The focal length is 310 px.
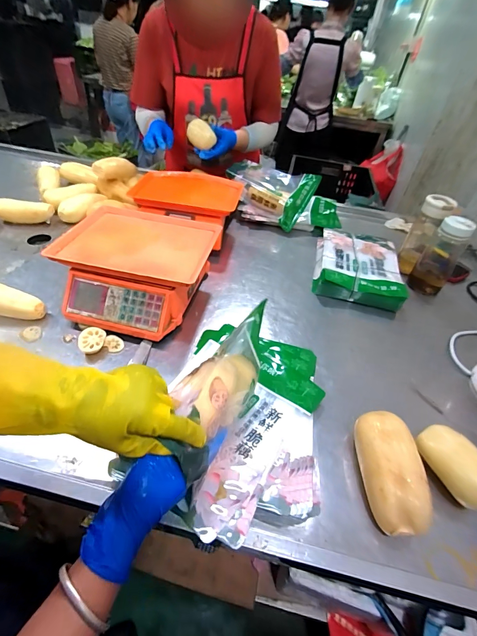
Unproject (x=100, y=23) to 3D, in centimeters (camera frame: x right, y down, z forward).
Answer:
(-83.7, -178.3, 190.3)

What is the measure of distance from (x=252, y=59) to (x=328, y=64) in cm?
123.9

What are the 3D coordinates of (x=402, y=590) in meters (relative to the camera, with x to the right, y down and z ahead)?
(0.184, 0.306, 0.352)

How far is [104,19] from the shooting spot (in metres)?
1.89

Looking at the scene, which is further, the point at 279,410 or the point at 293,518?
the point at 279,410

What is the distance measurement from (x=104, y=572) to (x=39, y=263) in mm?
696

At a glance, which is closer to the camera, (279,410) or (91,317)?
(279,410)

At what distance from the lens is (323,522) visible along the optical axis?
0.41 meters

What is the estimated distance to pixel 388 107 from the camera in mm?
2213

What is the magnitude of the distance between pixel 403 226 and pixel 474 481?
83.1 cm

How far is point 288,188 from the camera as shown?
97.6cm

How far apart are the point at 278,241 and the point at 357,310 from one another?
0.34 meters

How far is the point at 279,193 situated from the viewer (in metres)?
0.96

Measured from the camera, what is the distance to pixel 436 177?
135.0cm

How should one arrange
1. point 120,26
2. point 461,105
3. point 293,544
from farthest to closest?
1. point 120,26
2. point 461,105
3. point 293,544

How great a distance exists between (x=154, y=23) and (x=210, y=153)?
37.8 cm

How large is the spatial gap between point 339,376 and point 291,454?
199 mm

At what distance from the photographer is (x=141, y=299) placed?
59.5 cm

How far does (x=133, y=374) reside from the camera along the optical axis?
0.31m

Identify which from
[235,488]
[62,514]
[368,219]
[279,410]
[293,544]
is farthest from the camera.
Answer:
[368,219]

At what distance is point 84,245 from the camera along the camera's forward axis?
62.0 centimetres

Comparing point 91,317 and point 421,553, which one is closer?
point 421,553

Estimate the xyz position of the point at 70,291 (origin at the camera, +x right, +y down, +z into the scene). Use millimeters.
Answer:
(-327, -51, 611)
